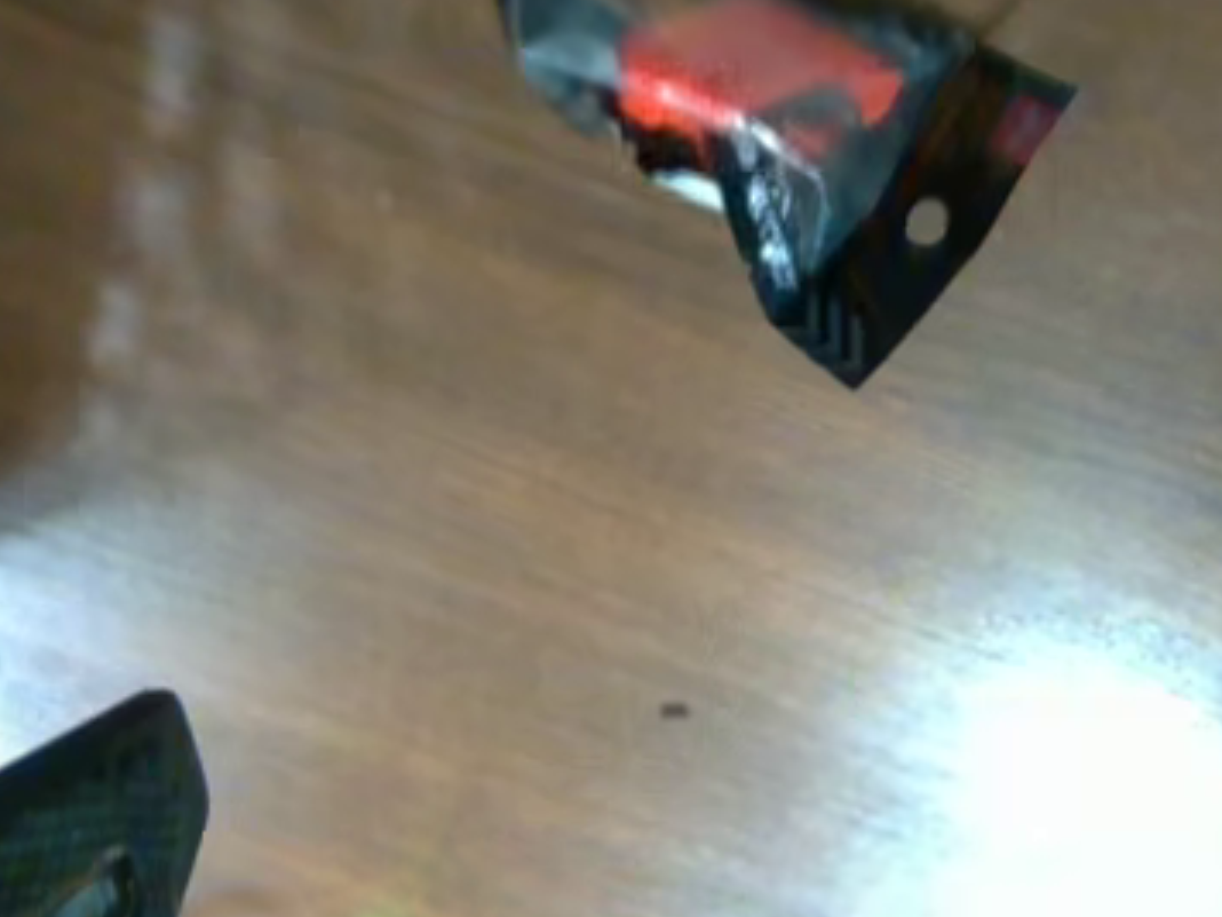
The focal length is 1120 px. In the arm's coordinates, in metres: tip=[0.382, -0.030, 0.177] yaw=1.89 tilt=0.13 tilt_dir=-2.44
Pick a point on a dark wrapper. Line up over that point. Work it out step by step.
Dark wrapper: at (839, 125)
Going straight down, the gripper lands at: (787, 265)
Gap right in the picture ≈ 0.010 m
Gap up in the picture ≈ 0.031 m
Picture right, in the arm's axes = (cos(yaw), sin(yaw)) = (cos(1.89), sin(1.89)) = (-0.314, 0.949)
Picture up, in the arm's axes = (-sin(yaw), cos(yaw)) = (-0.949, -0.314)
Move = gap right × picture right + gap up × picture up = 0.010 × (-0.314, 0.949) + 0.031 × (-0.949, -0.314) = (-0.033, 0.000) m
Goal = tip + move = (0.382, -0.030) + (-0.033, 0.000) = (0.349, -0.030) m
Length of the move = √((-0.033)² + 0.000²) = 0.033 m
Already lined up (within 0.02 m)? 0.033 ≥ 0.02, so no
